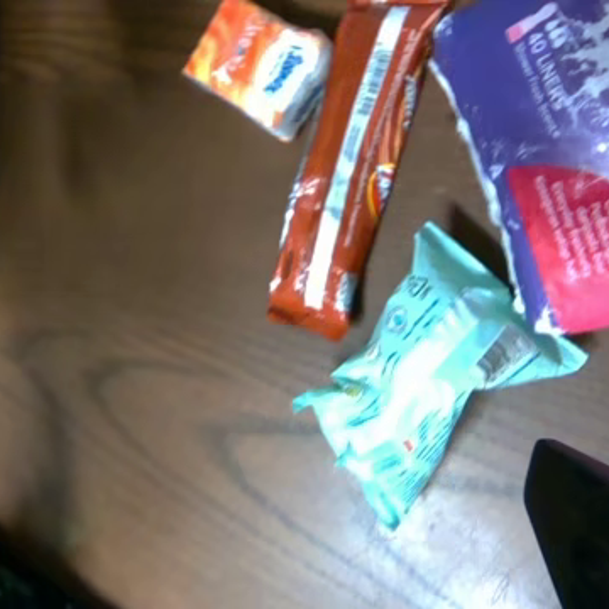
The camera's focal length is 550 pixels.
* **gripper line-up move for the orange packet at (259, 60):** 0.01 meters right; 0.07 meters up
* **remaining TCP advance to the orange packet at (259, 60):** 0.24 meters
